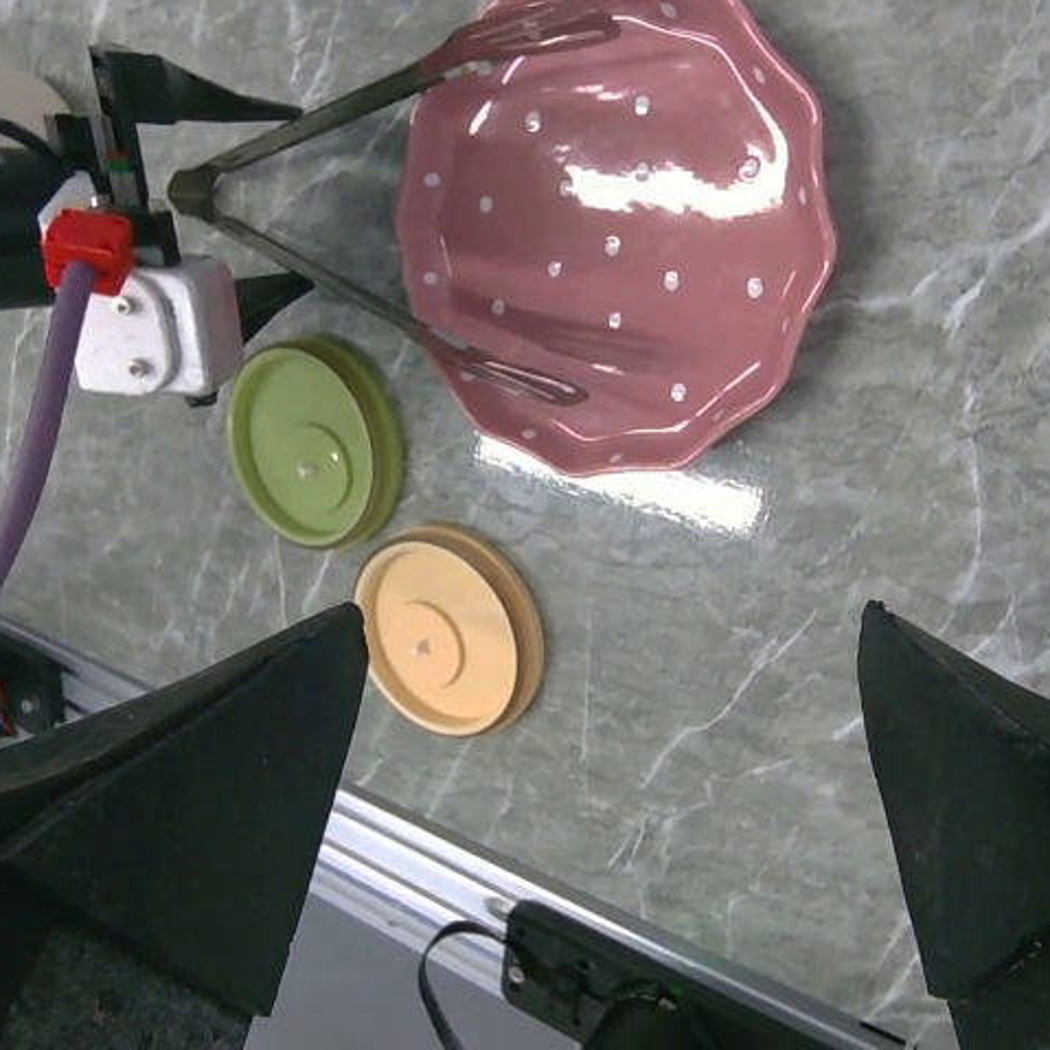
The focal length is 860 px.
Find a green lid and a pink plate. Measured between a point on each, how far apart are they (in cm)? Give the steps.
Green lid: at (316, 435), depth ~ 44.7 cm
Pink plate: at (612, 211), depth ~ 35.0 cm
Offset in the image plane ~ 17.7 cm
Depth offset = 44.7 - 35.0 = 9.7 cm
Straight-line distance = sqrt(offset in the image plane**2 + depth offset**2) = sqrt(17.7**2 + 9.7**2) = 20.2 cm
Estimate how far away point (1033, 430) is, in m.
0.309
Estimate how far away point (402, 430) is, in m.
0.437
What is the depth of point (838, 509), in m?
0.348
